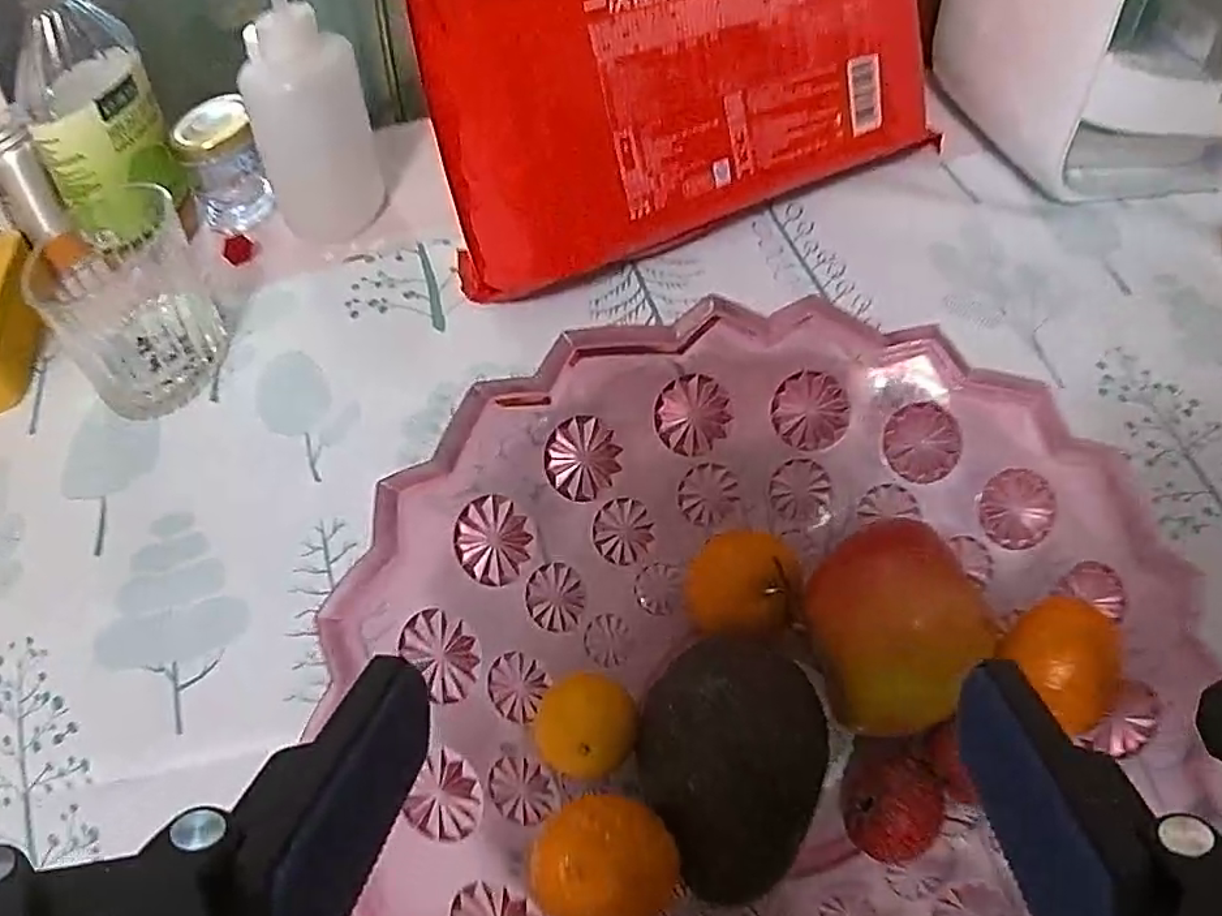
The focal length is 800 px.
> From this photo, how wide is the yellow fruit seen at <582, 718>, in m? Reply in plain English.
Maybe 0.030 m.
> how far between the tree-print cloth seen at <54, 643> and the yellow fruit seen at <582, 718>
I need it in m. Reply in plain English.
That's roughly 0.244 m.
